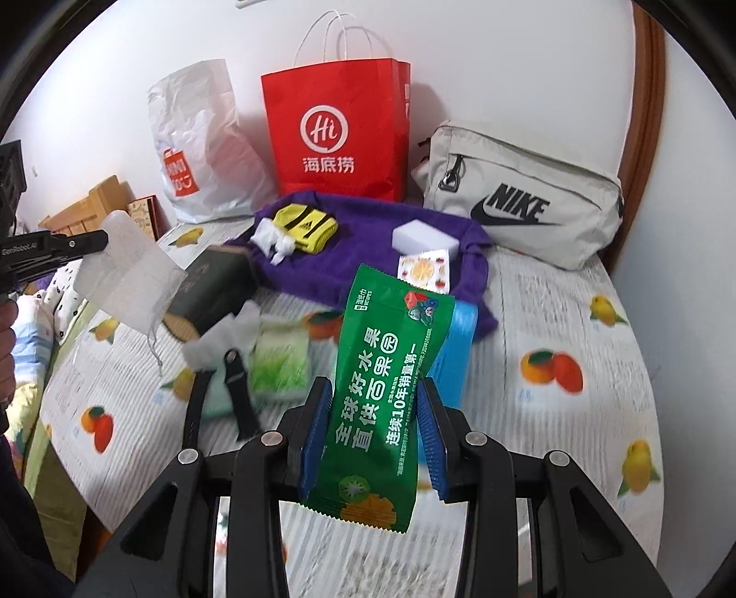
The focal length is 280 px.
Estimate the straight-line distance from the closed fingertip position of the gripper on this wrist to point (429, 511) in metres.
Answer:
0.13

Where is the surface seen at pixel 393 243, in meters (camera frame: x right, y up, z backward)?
(0.028, 0.098, -0.390)

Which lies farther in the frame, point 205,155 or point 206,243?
point 206,243

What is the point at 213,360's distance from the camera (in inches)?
9.89

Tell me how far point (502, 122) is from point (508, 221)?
23.3cm

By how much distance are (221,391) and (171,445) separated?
0.08 metres

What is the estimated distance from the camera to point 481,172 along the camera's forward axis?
0.37 m

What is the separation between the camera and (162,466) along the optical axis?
0.19 meters

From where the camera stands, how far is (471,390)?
251 mm

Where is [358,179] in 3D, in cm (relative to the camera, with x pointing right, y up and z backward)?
(-2.7, 22.2, -43.6)

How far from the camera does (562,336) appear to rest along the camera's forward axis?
0.29m

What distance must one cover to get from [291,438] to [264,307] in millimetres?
279

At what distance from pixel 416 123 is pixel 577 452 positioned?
57.2 centimetres

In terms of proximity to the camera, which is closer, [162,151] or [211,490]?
[211,490]

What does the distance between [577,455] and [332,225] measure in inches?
16.43

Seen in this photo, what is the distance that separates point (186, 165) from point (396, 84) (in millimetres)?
378

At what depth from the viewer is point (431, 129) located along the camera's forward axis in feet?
1.50

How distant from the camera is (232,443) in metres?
0.21

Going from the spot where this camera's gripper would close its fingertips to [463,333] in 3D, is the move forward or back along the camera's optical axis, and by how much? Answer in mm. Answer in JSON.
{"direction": "forward", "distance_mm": 97}

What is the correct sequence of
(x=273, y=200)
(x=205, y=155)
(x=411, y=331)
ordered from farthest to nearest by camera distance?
(x=273, y=200) → (x=205, y=155) → (x=411, y=331)

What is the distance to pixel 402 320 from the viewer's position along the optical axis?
0.459 feet

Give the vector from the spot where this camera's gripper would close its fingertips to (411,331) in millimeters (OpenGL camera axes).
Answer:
(17, 27, -8)

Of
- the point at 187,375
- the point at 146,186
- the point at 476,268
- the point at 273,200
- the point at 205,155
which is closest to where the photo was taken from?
the point at 187,375

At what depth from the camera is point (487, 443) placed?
73 mm

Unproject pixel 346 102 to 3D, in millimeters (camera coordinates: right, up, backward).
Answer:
(-42, 318, -342)

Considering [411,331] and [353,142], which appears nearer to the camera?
[411,331]

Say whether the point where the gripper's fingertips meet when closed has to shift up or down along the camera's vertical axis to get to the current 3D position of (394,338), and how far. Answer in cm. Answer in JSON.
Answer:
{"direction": "up", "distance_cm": 2.4}
